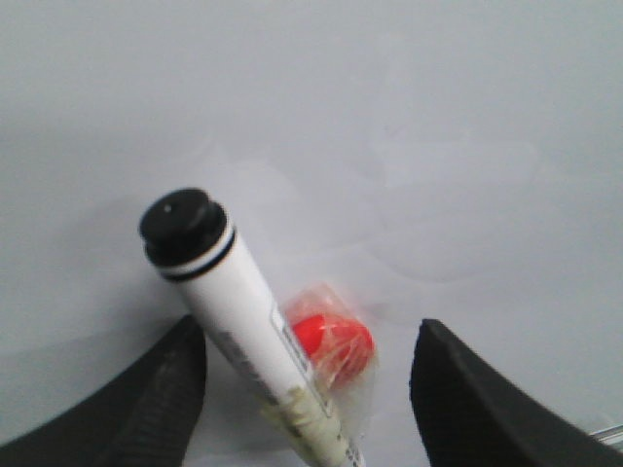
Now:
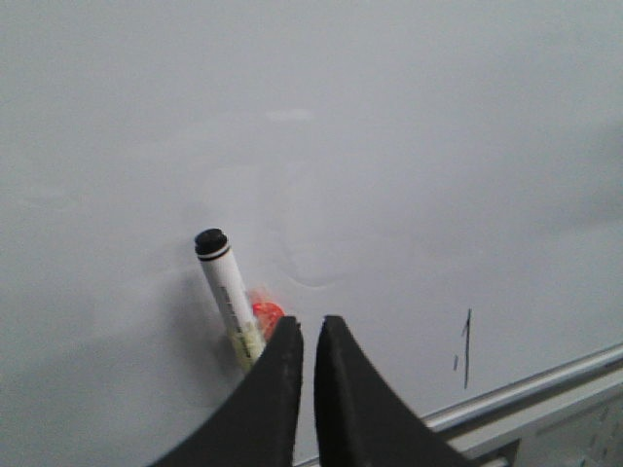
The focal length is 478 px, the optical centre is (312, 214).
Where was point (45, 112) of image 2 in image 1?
out of view
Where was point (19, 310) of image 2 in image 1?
out of view
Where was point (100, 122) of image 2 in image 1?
out of view
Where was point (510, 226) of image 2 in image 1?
out of view
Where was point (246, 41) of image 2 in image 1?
out of view
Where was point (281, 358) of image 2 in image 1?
on the gripper
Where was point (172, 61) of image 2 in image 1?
out of view
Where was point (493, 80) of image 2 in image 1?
out of view
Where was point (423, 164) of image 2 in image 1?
out of view
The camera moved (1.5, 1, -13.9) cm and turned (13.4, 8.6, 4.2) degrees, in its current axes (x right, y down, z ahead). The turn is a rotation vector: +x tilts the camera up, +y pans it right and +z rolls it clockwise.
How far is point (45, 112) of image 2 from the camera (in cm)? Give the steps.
Same point in image 1: out of view, so can't triangulate
Depth ≈ 18.0 cm
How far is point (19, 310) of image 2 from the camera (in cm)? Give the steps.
Same point in image 1: out of view, so can't triangulate
Depth ≈ 20.3 cm
